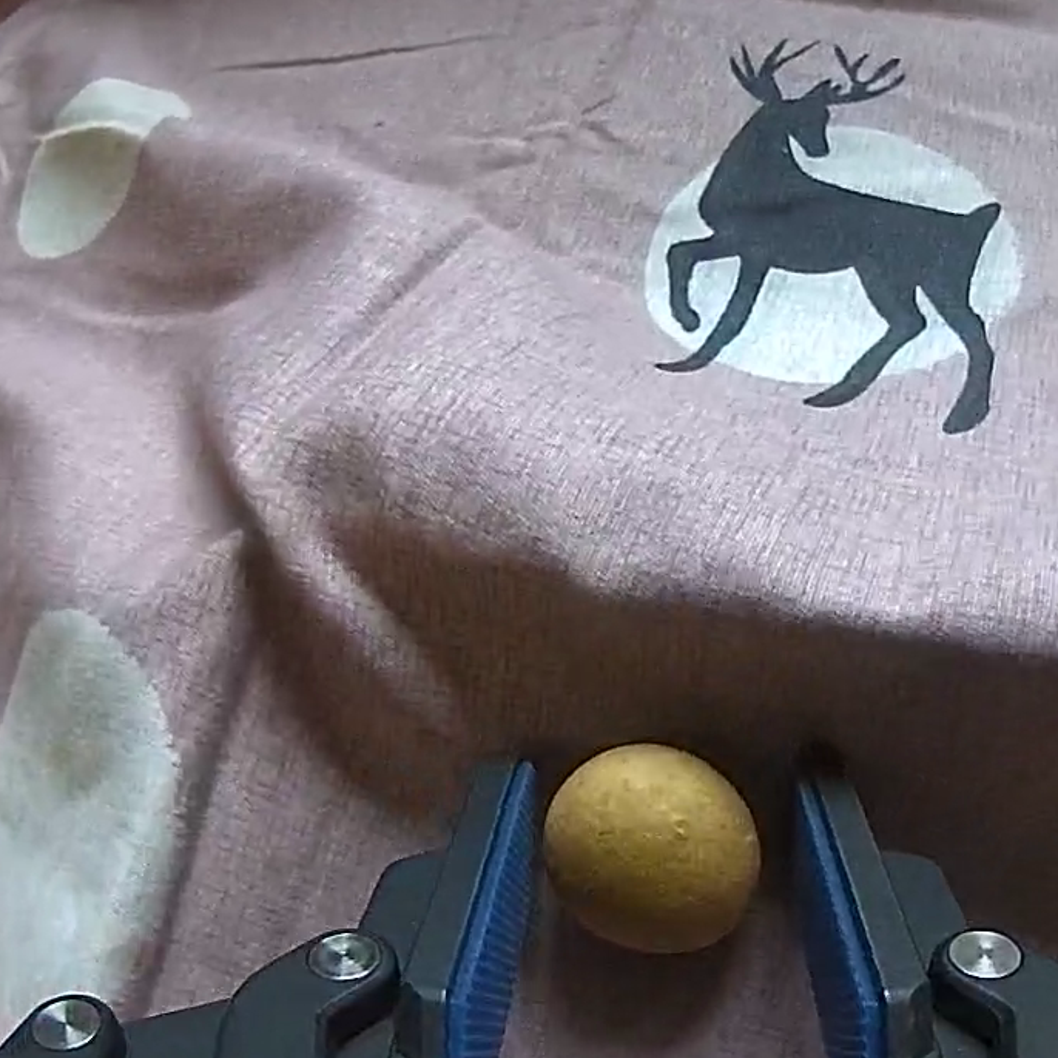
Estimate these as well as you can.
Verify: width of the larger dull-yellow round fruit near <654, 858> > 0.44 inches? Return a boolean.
true
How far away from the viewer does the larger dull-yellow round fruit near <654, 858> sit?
around 4.1 inches
